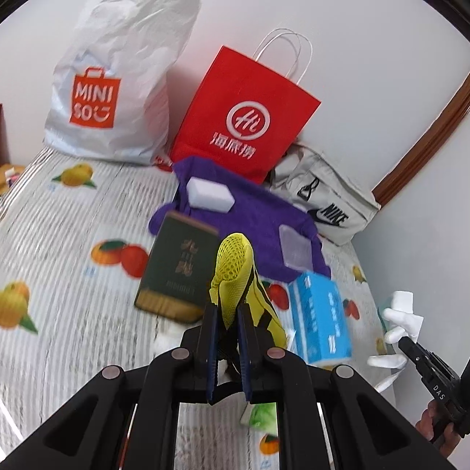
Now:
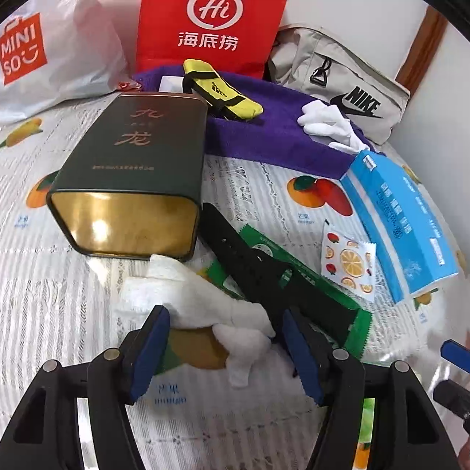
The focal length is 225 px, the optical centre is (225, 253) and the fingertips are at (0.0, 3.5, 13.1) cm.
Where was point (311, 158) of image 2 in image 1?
[273, 270]
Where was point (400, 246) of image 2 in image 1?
[308, 337]
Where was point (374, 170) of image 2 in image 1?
[308, 288]
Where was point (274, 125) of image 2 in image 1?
[257, 232]
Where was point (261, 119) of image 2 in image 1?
[250, 227]
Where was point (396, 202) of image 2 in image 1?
[314, 311]
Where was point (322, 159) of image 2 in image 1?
[279, 271]
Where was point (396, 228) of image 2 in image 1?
[309, 326]
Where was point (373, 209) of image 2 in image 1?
[300, 311]
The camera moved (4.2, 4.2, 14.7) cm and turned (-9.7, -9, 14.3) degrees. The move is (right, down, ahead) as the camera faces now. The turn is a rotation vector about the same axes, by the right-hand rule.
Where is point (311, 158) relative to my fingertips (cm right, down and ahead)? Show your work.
Same point in image 1: (273, 270)
Lens distortion: too large to triangulate
Estimated depth ~ 21.2 cm
Right of the camera ~ 9.2 cm
Down from the camera ~ -10.2 cm
Offset = (right, down, depth) - fingertips = (9.2, -10.2, 21.2) - (0.0, 3.5, 13.1) = (9.2, -13.7, 8.1) cm
Would closing now pinch that exact spot? no
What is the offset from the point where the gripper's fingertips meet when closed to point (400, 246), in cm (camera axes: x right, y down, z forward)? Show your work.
Same point in image 1: (308, 337)
Lens distortion: too large to triangulate
Estimated depth ~ 15.8 cm
Right of the camera ~ 15.8 cm
Down from the camera ~ -0.6 cm
Offset = (right, down, depth) - fingertips = (15.8, -0.6, 15.8) - (0.0, 3.5, 13.1) = (15.8, -4.1, 2.7) cm
Would closing now pinch that exact spot? no
